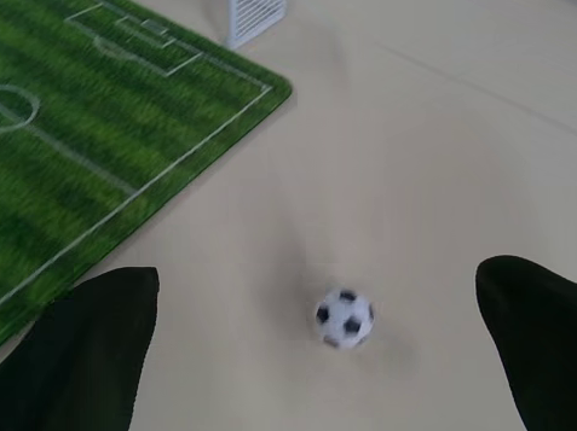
how wide the ball seen at (342,315) is (centimetres)?
Answer:
Approx. 2 cm
How far away does the ball seen at (342,315) sit from the point where this was shot (centimetres)?
Answer:
Approx. 18 cm
